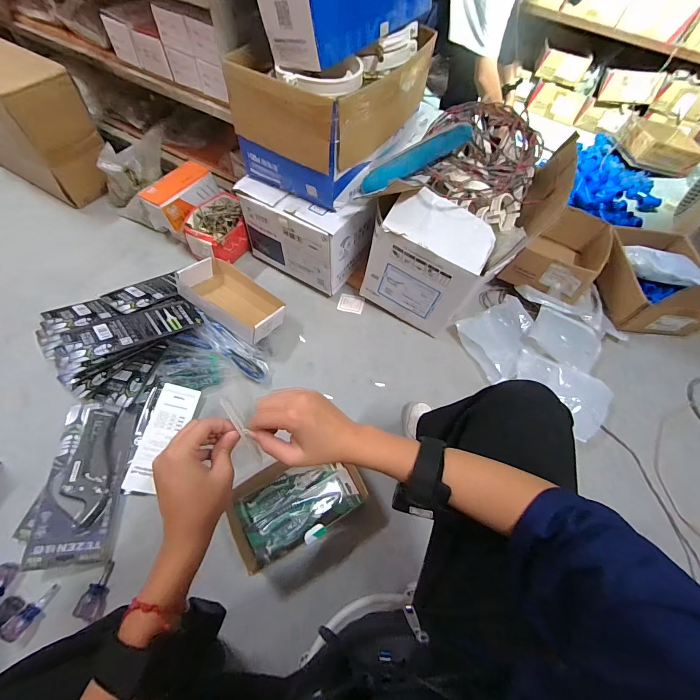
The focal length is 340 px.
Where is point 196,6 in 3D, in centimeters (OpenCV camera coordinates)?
(-29.8, -66.7, 66.4)

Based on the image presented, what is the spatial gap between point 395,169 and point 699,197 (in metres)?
0.94

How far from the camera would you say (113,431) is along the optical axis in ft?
2.33

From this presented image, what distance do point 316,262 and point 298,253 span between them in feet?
0.18

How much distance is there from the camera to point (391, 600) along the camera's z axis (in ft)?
1.84

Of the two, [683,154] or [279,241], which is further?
[683,154]

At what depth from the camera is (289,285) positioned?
3.230ft

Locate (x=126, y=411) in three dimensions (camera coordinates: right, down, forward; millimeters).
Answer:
(-488, 134, 745)

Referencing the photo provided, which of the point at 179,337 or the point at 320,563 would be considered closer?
the point at 320,563

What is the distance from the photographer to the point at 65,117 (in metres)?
0.95

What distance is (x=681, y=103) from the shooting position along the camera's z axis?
1.28 metres

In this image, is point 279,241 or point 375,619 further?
point 279,241

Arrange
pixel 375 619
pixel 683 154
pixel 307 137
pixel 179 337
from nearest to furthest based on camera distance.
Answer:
pixel 375 619 → pixel 307 137 → pixel 179 337 → pixel 683 154

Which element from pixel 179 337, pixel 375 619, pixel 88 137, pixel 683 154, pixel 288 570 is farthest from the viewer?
pixel 683 154

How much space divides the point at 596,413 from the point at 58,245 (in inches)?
59.80

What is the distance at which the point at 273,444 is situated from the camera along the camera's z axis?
326 mm

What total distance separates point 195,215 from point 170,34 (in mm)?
384

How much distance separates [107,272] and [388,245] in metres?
0.83

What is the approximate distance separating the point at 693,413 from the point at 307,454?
100.7 centimetres

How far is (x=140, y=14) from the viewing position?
2.571 ft

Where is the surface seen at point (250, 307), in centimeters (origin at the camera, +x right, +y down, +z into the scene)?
(-26.0, -11.2, 89.8)

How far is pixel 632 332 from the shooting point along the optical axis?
958 mm

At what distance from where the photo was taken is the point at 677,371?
89.4cm
